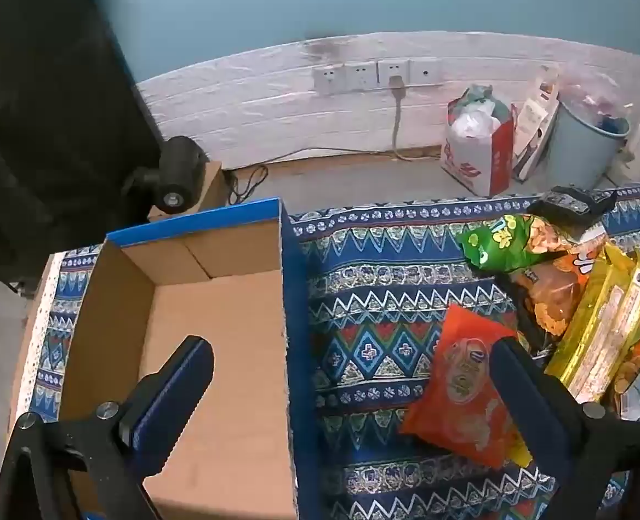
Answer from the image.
The camera depth at pixel (x=538, y=422) is 66 millimeters.
In this image, the depth of pixel (x=420, y=132) is roughly 932 millimeters.
Looking at pixel (x=206, y=412) and pixel (x=160, y=162), the one further back is pixel (x=160, y=162).
A straight line from pixel (x=538, y=422) to pixel (x=160, y=162) would be 1004 millimeters long.
Checking pixel (x=409, y=365) against pixel (x=453, y=392), the one with less depth is pixel (x=453, y=392).
